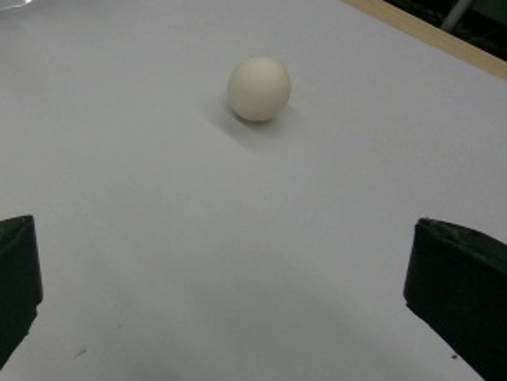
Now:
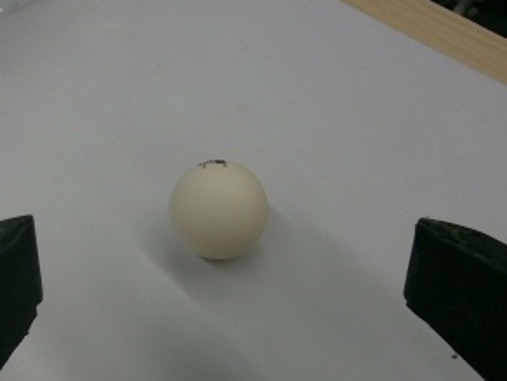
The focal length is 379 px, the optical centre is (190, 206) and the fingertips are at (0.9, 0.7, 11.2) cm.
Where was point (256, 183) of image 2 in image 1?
[286, 74]
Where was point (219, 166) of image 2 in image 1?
[263, 58]
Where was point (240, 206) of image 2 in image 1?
[275, 82]
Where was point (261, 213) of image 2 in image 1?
[286, 90]
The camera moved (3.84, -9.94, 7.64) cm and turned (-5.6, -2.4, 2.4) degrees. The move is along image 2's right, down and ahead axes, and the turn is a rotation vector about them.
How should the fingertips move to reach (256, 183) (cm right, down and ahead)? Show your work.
Match in image 1: (286, 74)
Lens distortion: small
Corrected for the turn = (286, 74) rotated by (5.6, 2.4, -2.4) degrees = (301, 24)
Shift in y = 24 − 183 = -159 px
Pixels from centre = 24 − 206 = -182 px
Depth = (focal length × move down − pixels from centre × move ahead) ÷ shift = (379 × (-9.94) − (-182) × 7.64) ÷ (-159) = (-3767.26 − (-1390.48)) ÷ (-159) = -2376.78 ÷ (-159) = 14.9 cm
Right of the camera = (x − centre x) × depth ÷ focal length = (256 − 190) × 14.9 ÷ 379 = 2.6 cm
Down from the camera = (y − centre y) × depth ÷ focal length = (183 − 206) × 14.9 ÷ 379 = -0.9 cm
From the fingertips = (right, down, depth) − fingertips = (2.6, -0.9, 14.9) − (0.9, 0.7, 11.2) = (1.7, -1.6, 3.7) cm
Between the fingers? no
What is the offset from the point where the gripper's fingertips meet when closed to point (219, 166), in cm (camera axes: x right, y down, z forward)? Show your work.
Match in image 1: (263, 58)
Lens distortion: small
Corrected for the turn = (263, 58) rotated by (5.6, 2.4, -2.4) degrees = (276, 8)
Shift in y = 8 − 166 = -158 px
Pixels from centre = 8 − 206 = -198 px
Depth = (focal length × move down − pixels from centre × move ahead) ÷ shift = (379 × (-9.94) − (-198) × 7.64) ÷ (-158) = (-3767.26 − (-1512.72)) ÷ (-158) = -2254.54 ÷ (-158) = 14.3 cm
Right of the camera = (x − centre x) × depth ÷ focal length = (219 − 190) × 14.3 ÷ 379 = 1.1 cm
Down from the camera = (y − centre y) × depth ÷ focal length = (166 − 206) × 14.3 ÷ 379 = -1.5 cm
From the fingertips = (right, down, depth) − fingertips = (1.1, -1.5, 14.3) − (0.9, 0.7, 11.2) = (0.2, -2.2, 3.1) cm
Between the fingers? no
